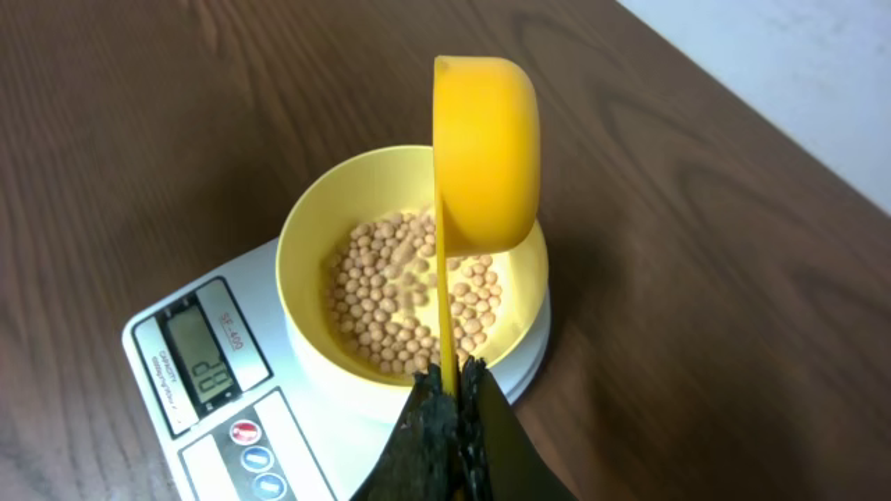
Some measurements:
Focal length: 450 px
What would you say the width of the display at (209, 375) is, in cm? about 2 centimeters
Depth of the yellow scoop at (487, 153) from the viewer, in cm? about 12 centimeters
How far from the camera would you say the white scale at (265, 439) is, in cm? about 22 centimeters
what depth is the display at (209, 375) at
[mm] about 232 millimeters
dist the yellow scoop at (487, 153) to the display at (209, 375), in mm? about 194 millimeters
